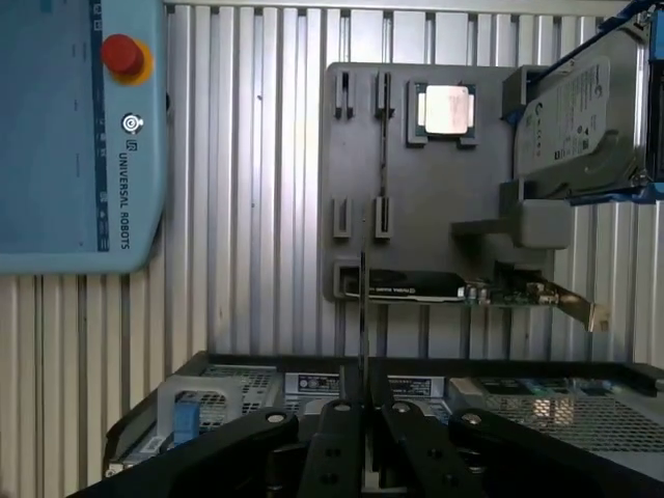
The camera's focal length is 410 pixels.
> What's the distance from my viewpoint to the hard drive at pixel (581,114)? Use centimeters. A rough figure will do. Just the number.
27
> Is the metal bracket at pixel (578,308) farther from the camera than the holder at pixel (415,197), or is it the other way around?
holder
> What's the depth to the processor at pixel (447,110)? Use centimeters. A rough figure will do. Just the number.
36
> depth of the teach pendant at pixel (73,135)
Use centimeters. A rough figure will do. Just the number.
34
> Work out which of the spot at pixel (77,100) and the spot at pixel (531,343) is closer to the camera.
spot at pixel (77,100)
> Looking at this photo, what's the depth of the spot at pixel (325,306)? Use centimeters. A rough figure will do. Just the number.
38
